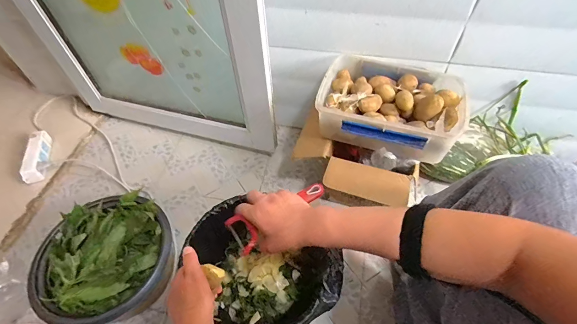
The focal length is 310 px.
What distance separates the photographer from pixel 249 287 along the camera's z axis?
1.888 feet

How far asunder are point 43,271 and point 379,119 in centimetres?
75.9

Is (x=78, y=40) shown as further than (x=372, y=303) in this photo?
Yes

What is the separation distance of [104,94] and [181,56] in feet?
1.377

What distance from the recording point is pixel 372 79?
775mm

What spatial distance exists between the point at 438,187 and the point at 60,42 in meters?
1.131

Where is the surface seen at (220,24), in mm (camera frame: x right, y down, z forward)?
(-140, -283, 637)

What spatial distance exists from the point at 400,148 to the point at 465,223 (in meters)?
0.429

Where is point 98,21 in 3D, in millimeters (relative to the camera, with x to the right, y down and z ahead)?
(-457, -339, 744)

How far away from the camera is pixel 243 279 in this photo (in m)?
0.596

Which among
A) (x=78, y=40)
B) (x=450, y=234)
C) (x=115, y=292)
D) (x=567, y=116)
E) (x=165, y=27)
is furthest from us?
(x=567, y=116)

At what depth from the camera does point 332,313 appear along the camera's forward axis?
68.9 cm

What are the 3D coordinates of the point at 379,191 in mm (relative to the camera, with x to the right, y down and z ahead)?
(188, 62, 635)

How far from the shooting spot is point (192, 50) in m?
0.720

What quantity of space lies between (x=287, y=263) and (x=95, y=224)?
1.380 ft

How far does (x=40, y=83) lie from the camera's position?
1.142m

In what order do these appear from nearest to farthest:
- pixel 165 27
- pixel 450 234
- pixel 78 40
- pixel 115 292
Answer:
pixel 450 234, pixel 115 292, pixel 165 27, pixel 78 40

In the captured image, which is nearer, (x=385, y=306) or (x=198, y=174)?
(x=385, y=306)

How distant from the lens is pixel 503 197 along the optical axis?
13.44 inches

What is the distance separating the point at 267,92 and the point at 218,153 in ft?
1.037

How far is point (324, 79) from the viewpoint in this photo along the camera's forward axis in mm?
726

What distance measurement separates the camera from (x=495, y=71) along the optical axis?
811 mm

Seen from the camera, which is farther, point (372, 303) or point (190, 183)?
point (190, 183)
